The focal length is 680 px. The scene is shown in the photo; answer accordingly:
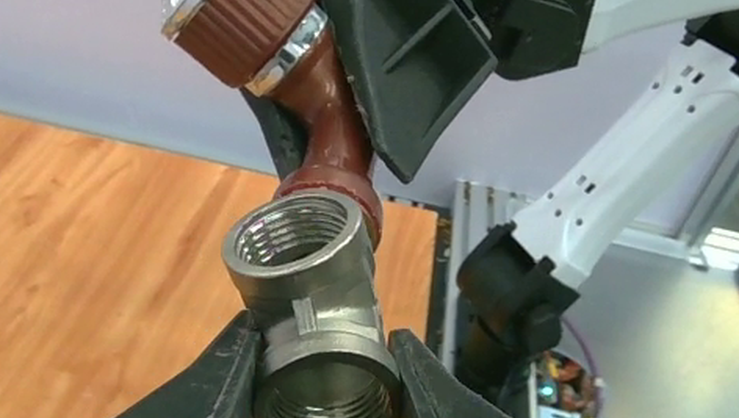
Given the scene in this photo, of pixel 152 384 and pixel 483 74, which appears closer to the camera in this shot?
pixel 483 74

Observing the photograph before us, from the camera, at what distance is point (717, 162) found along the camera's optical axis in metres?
0.805

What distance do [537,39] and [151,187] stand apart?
543 mm

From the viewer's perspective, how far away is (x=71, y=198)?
2.365ft

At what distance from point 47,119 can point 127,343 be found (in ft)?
1.556

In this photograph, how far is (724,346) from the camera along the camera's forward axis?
2.364 ft

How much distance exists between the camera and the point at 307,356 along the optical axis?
11.4 centimetres

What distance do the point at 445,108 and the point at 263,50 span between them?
5.6cm

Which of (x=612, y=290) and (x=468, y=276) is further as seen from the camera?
(x=612, y=290)

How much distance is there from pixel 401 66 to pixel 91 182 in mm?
638

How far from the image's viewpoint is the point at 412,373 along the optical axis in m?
0.111

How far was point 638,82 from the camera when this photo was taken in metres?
0.789

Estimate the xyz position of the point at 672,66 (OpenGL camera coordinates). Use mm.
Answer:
(221, 103, -510)

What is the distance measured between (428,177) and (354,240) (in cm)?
76.4

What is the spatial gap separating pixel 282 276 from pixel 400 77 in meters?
0.094

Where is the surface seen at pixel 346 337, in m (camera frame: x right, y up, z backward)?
(-0.004, -0.023, -0.117)

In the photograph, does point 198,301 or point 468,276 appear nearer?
point 468,276

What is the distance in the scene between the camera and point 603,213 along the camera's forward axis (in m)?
0.525

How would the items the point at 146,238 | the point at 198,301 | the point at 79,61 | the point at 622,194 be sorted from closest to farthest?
the point at 622,194
the point at 198,301
the point at 146,238
the point at 79,61

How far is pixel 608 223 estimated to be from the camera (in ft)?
1.735

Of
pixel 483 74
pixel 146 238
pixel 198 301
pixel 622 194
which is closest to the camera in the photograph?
pixel 483 74

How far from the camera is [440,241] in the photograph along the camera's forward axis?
79.0 centimetres

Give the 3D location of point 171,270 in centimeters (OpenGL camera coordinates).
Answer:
(-19.8, -6.1, -66.3)
